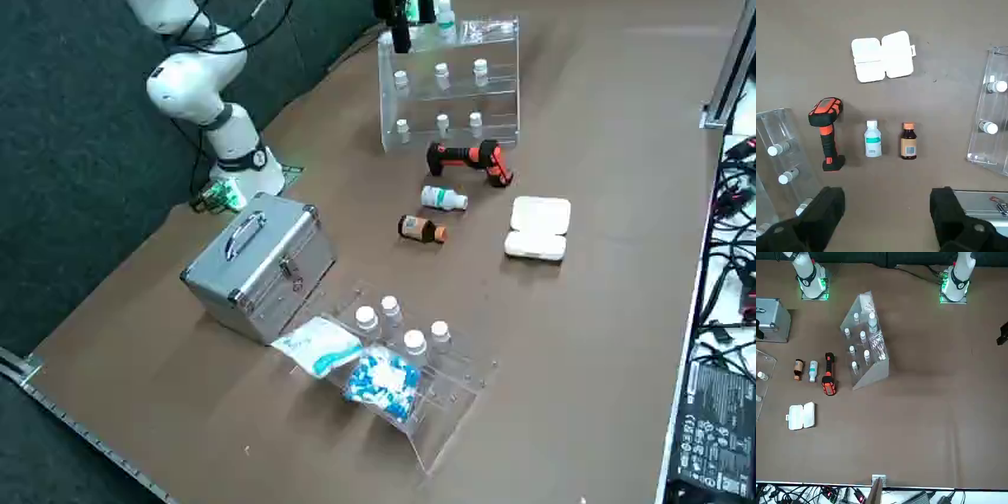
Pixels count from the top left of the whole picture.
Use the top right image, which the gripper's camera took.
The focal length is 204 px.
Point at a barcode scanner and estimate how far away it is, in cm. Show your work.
Pixel: (827, 134)
Edge pixels: (825, 98), (828, 171)
Apparent size = sqrt((828 - 825)**2 + (171 - 98)**2) = 73 px
True size ~ 19.6 cm
Distance = focal length * true size / apparent size = 204 * 19.6 / 73 = 54.8 cm
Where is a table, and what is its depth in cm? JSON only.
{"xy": [888, 178], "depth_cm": 61.0}
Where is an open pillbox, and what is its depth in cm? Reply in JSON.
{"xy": [883, 57], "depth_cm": 53.6}
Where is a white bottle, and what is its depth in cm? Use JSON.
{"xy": [872, 139], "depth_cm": 54.8}
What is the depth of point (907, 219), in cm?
63.0
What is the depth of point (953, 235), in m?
0.100
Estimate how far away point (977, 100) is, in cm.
56.2
